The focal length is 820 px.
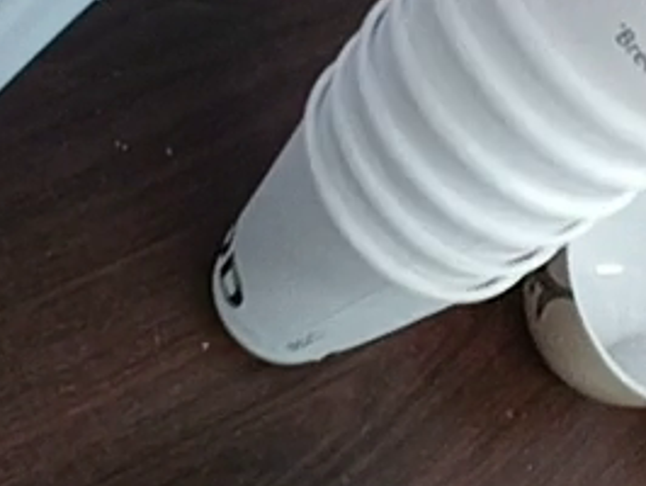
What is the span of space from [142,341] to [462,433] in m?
0.15

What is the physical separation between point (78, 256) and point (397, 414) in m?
0.15

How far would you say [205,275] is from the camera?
335 mm

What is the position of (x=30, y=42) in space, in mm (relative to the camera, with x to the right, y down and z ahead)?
(-62, -42, 162)

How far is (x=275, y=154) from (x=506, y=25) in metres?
0.22

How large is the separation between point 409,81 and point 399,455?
0.676 feet

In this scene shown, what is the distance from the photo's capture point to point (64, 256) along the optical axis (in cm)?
30.9

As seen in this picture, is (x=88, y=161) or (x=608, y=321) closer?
(x=88, y=161)

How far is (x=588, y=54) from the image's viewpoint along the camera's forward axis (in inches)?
6.02

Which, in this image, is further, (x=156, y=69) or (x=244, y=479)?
(x=156, y=69)

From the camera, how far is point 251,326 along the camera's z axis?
30.1 cm

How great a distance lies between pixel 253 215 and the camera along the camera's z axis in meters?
0.28

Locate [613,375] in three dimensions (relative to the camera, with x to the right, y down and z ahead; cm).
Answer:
(12.5, 5.9, 33.6)

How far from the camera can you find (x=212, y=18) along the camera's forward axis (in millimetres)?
384

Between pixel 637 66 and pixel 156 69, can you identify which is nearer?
pixel 637 66

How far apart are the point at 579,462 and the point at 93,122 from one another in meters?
0.28

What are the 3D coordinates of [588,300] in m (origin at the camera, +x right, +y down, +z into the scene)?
(0.136, 0.031, 0.403)

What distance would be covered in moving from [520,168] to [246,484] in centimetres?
18.7

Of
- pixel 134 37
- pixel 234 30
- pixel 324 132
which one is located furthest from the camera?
pixel 234 30

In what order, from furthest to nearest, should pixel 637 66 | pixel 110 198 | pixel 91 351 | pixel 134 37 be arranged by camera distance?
pixel 134 37 > pixel 110 198 > pixel 91 351 > pixel 637 66

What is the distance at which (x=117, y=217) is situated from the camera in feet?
1.07

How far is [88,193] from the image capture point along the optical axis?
0.32 m

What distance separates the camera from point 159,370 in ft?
1.02
